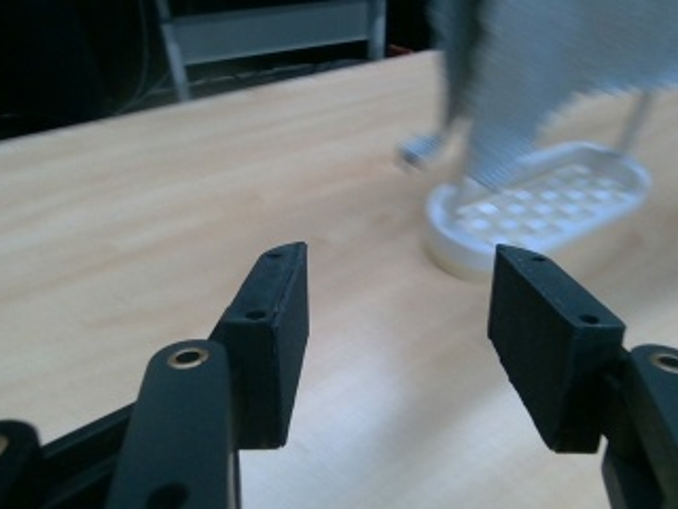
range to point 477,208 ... 29.5 centimetres
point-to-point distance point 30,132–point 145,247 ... 171.0 centimetres
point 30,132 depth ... 164.4 centimetres
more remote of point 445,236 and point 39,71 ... point 39,71
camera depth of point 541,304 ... 8.0 centimetres
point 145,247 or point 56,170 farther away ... point 56,170
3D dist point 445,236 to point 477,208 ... 5.1 centimetres
